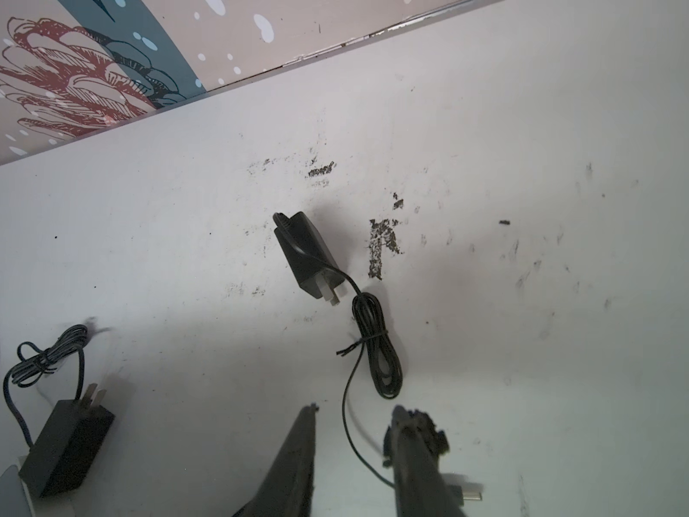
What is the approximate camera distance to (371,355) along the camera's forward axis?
18.6cm

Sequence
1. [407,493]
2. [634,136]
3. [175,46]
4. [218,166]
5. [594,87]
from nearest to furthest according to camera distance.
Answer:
[407,493] → [634,136] → [594,87] → [218,166] → [175,46]

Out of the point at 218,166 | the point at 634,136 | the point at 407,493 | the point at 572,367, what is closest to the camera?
the point at 407,493

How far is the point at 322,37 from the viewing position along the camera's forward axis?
0.342 m

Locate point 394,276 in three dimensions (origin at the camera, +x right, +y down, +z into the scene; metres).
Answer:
(0.036, 0.012, 0.209)

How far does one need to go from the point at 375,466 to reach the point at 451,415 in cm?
5.3

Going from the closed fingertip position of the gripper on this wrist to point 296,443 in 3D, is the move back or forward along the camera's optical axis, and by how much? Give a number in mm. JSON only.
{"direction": "back", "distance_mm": 19}

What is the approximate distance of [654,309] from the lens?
0.513 ft

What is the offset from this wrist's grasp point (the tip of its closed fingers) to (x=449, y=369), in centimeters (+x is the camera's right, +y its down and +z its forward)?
(6.3, 1.5, 8.3)

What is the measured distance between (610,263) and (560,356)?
0.204 ft

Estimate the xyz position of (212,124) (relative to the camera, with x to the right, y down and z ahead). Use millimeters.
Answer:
(-152, -145, 337)

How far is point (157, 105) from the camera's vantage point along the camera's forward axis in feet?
1.379

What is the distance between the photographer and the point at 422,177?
230mm

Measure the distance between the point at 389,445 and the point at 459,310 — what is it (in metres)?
0.089

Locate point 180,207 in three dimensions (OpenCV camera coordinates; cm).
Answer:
(-16.9, -5.0, 30.4)

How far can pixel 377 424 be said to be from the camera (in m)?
0.180

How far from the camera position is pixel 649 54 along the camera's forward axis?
0.207 metres

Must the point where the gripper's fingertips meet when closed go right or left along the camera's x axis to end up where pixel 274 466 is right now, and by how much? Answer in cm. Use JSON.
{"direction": "left", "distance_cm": 1.8}

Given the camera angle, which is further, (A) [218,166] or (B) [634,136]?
(A) [218,166]

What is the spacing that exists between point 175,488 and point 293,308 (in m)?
0.137

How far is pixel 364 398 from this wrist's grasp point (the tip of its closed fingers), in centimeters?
9.9

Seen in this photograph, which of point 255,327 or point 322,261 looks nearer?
point 322,261

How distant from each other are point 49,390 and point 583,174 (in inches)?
18.34

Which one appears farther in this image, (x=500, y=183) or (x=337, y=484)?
(x=500, y=183)

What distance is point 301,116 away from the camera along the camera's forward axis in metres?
0.298

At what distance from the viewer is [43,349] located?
29.1 cm

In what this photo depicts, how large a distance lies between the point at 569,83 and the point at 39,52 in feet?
1.901
